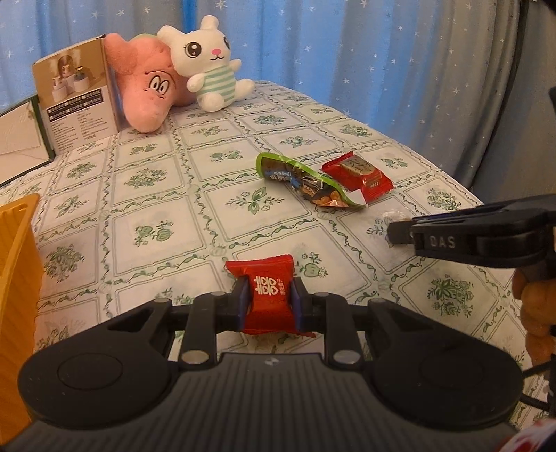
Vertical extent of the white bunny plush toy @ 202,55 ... 0.16 m
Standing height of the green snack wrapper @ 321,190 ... 0.03 m
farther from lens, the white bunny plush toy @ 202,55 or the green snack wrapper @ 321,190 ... The white bunny plush toy
